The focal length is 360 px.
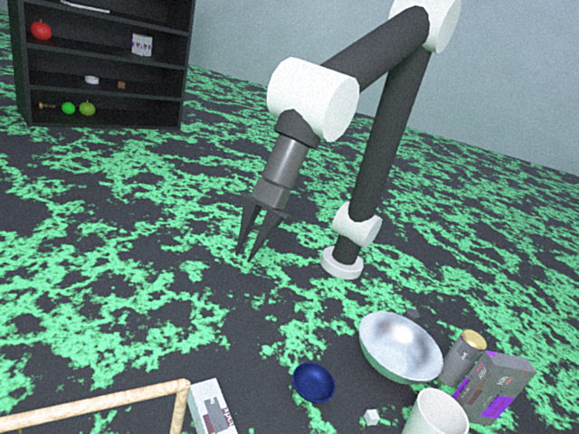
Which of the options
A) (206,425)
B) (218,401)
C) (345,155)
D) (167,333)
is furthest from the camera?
(345,155)

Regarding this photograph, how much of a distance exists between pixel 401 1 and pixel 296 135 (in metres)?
0.405

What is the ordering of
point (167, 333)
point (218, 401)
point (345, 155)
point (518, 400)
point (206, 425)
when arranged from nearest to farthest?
point (206, 425), point (218, 401), point (167, 333), point (518, 400), point (345, 155)

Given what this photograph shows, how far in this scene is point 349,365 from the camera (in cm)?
79.5

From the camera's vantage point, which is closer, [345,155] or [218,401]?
[218,401]

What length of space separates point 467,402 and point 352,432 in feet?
0.799

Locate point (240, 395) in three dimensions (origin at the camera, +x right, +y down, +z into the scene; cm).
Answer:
(-9.1, 33.0, 66.7)

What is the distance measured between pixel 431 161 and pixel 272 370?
236.8cm

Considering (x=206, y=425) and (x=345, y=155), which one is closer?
(x=206, y=425)

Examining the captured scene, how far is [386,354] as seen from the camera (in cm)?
84.7

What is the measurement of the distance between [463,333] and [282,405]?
16.43 inches

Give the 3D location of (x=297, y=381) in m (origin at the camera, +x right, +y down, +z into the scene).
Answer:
(0.015, 0.326, 0.717)

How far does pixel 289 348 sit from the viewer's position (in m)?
0.794

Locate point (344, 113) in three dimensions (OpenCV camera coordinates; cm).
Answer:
(8.6, -16.2, 56.5)

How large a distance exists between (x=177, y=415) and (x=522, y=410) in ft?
2.834

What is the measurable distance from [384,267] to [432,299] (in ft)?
0.579

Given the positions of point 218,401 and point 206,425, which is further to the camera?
point 218,401

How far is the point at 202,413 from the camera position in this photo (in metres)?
0.577

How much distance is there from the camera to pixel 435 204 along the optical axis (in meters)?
1.871

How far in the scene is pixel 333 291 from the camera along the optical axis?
1.012 m

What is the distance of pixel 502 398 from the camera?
0.708 m

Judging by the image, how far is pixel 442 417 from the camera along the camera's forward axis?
2.141 ft

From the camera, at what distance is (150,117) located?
1850mm
